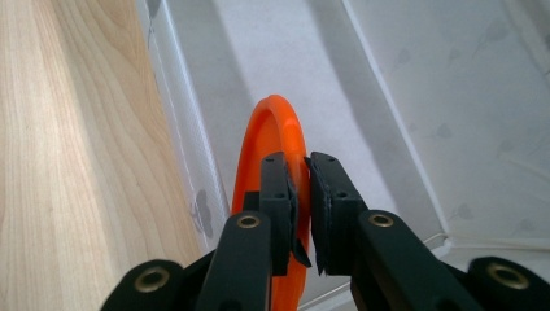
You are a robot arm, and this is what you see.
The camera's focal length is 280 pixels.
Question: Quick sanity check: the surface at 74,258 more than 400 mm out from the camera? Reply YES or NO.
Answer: NO.

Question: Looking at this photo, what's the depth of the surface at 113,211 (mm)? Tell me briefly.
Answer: Roughly 260 mm.

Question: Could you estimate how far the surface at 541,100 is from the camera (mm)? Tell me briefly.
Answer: About 225 mm from the camera.

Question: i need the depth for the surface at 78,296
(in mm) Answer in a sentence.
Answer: It's roughly 236 mm from the lens.

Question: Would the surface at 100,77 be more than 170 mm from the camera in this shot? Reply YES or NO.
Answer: YES.

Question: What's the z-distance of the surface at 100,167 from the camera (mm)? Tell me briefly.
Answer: Somewhere near 268 mm.

